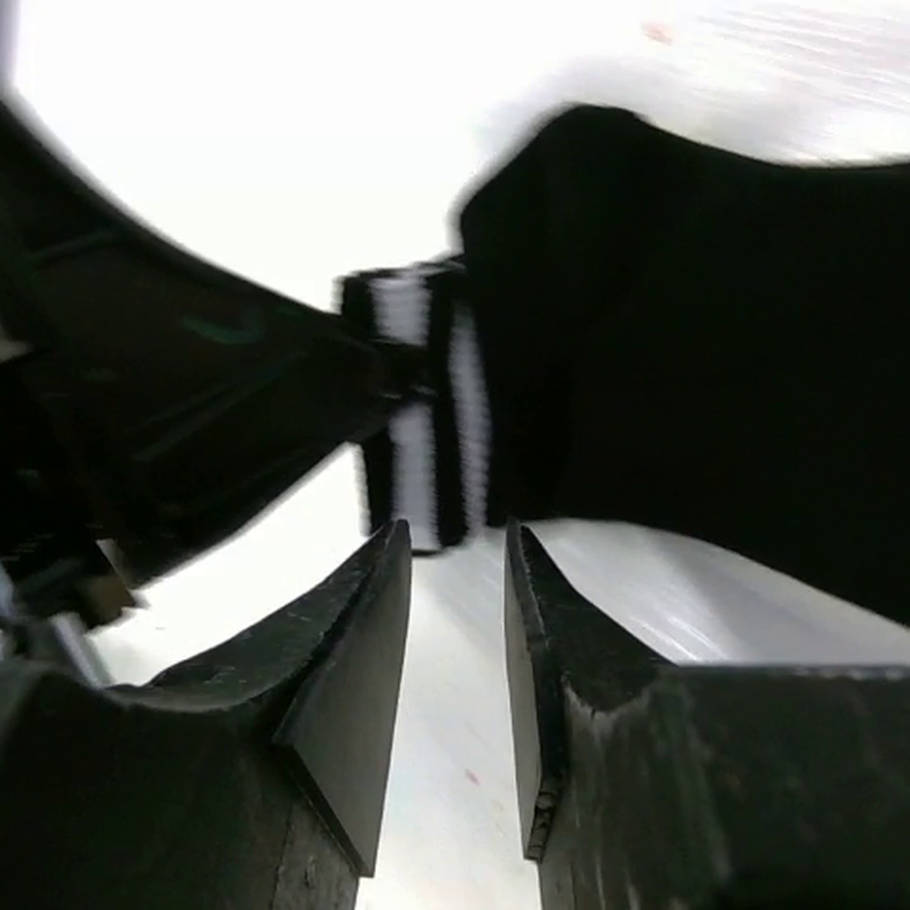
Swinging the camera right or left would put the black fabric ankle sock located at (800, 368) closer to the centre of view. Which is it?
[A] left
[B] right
[B] right
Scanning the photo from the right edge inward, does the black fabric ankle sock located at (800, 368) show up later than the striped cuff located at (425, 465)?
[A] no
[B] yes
[A] no
